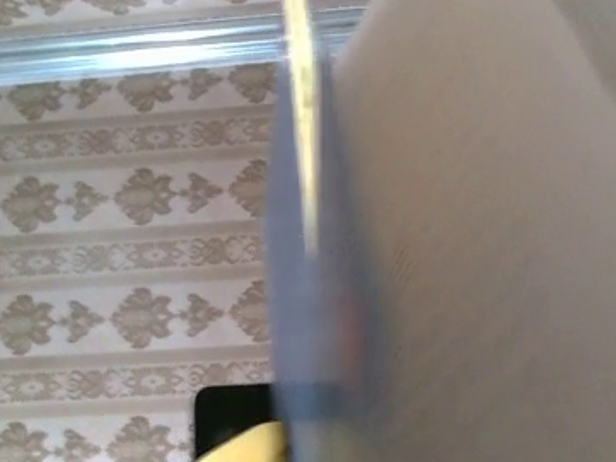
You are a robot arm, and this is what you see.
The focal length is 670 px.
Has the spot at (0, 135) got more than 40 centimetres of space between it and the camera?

Yep

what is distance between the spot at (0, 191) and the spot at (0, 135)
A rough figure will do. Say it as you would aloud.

Seven centimetres

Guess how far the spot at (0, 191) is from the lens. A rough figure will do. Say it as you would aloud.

Eighty-two centimetres

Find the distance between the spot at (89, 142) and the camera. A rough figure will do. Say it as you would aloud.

Eighty-two centimetres

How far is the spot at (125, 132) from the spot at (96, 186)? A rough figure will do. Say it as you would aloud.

Seven centimetres

